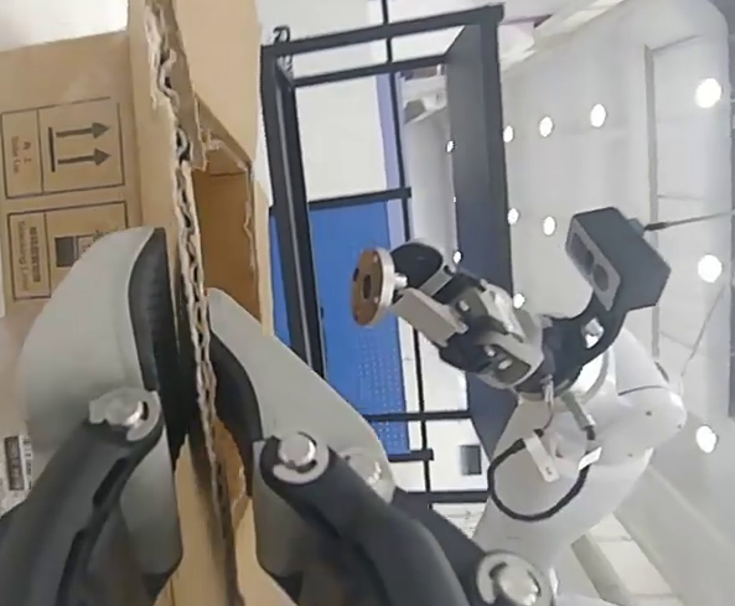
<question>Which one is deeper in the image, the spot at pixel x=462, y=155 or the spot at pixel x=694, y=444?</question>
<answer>The spot at pixel x=694, y=444</answer>
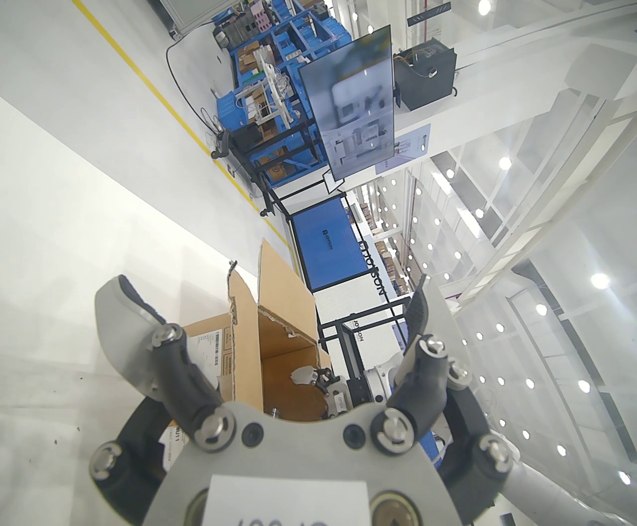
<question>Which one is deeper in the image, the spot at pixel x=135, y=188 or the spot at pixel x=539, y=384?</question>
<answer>The spot at pixel x=539, y=384</answer>
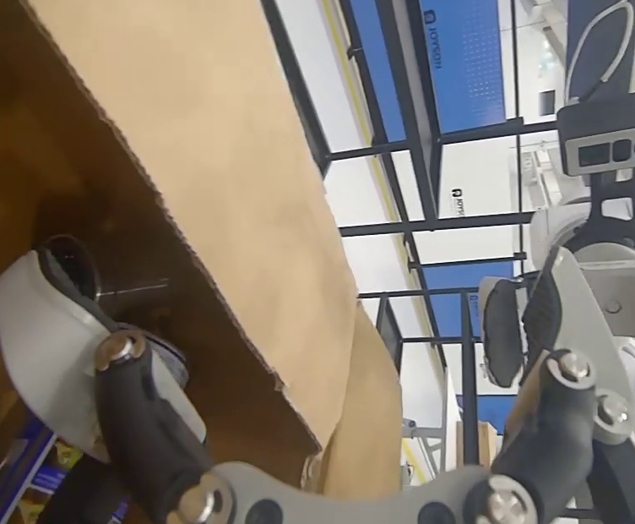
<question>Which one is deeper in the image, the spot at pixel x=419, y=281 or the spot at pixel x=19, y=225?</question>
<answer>The spot at pixel x=419, y=281</answer>
